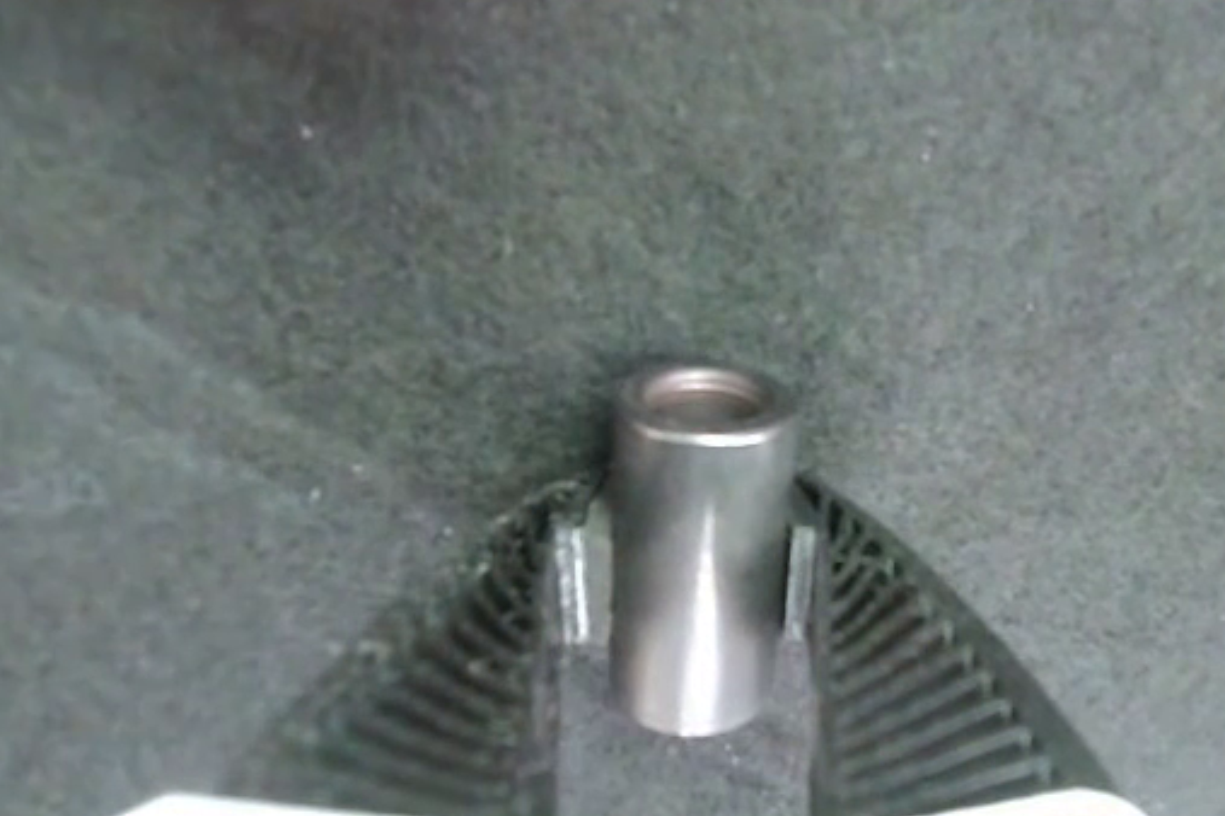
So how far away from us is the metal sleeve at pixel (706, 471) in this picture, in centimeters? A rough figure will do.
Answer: About 11 cm.
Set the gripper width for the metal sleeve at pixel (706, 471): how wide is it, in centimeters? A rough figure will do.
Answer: About 2 cm across.
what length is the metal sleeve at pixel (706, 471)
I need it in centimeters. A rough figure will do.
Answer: close to 4 cm
